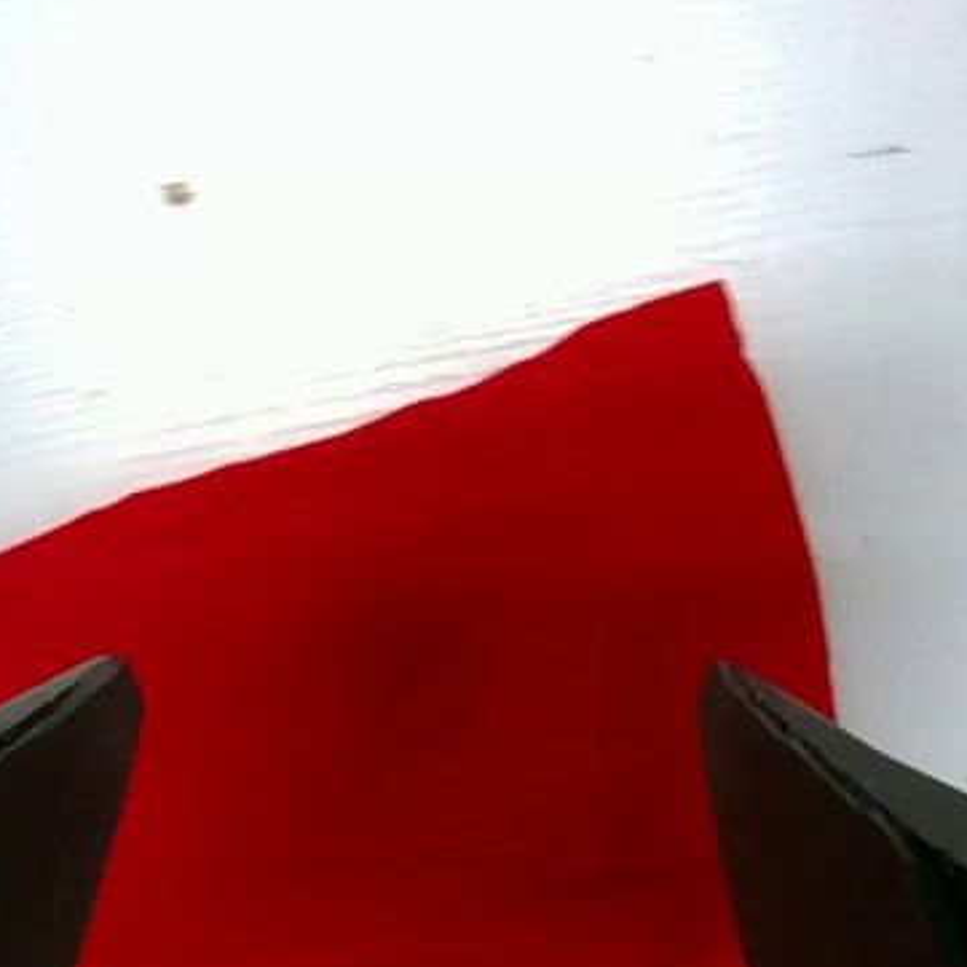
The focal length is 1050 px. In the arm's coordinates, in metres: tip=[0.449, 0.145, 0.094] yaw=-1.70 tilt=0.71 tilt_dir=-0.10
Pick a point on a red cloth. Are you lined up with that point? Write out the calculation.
Red cloth: at (411, 952)
Spot straight below the gripper: (442, 583)
Gap right in the picture ≈ -0.007 m
Gap up in the picture ≈ -0.090 m
Picture right, in the arm's axes = (cos(yaw), sin(yaw)) = (cos(-1.70), sin(-1.70)) = (-0.129, -0.992)
Picture up, in the arm's axes = (-sin(yaw), cos(yaw)) = (0.992, -0.129)
Move = gap right × picture right + gap up × picture up = -0.007 × (-0.129, -0.992) + (-0.090) × (0.992, -0.129) = (-0.088, 0.019) m
New position = tip + move = (0.449, 0.145) + (-0.088, 0.019) = (0.361, 0.164) m
Distance to move = √((-0.088)² + 0.019²) = 0.090 m
Lined up (within 0.02 m)? 0.090 ≥ 0.02, so no
